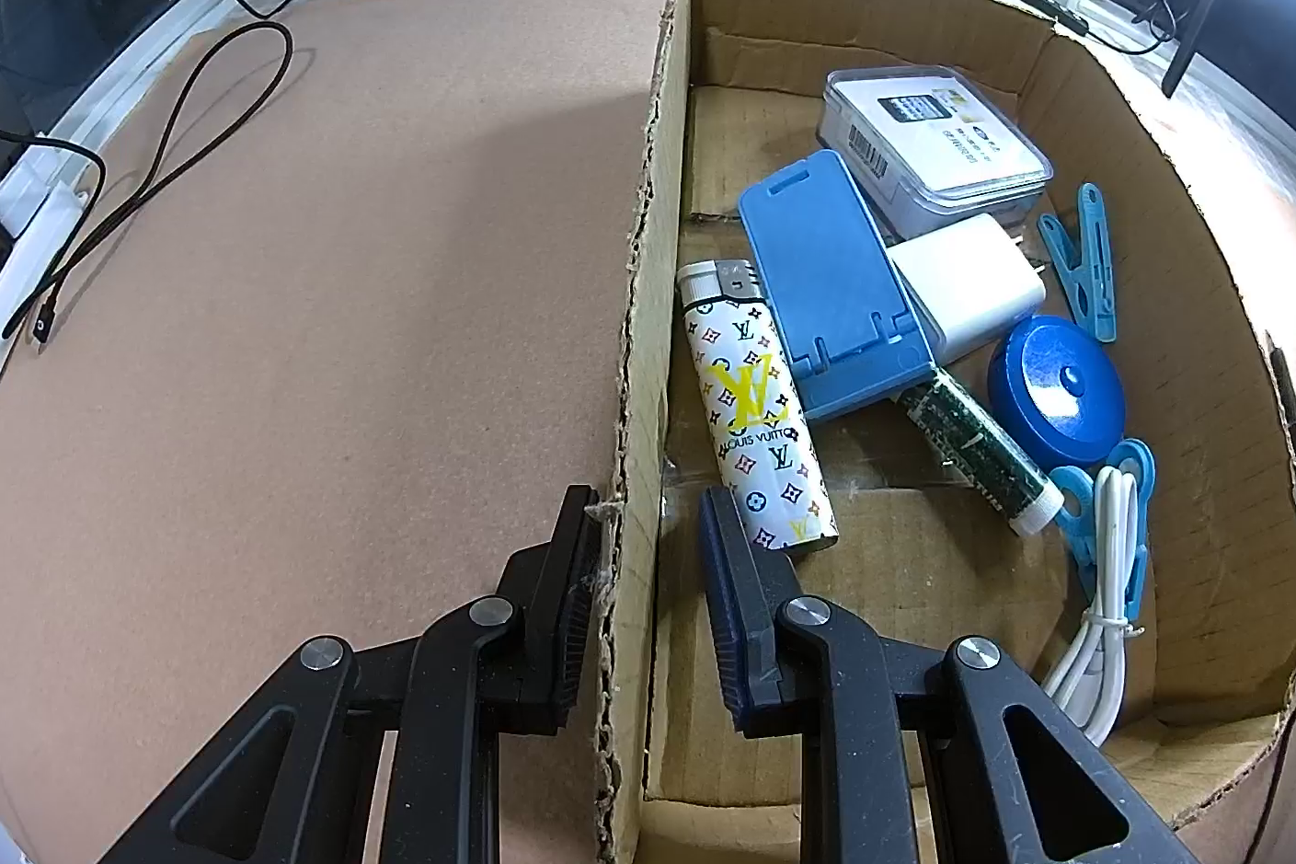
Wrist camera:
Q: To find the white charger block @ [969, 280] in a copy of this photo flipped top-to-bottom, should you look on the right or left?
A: Right
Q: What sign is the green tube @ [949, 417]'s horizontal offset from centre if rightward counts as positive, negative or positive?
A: Positive
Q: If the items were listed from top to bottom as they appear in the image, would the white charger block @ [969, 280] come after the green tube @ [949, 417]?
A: No
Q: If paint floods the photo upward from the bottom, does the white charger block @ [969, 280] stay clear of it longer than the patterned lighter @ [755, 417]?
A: Yes
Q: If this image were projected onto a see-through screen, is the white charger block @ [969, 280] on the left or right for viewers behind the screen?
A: Left
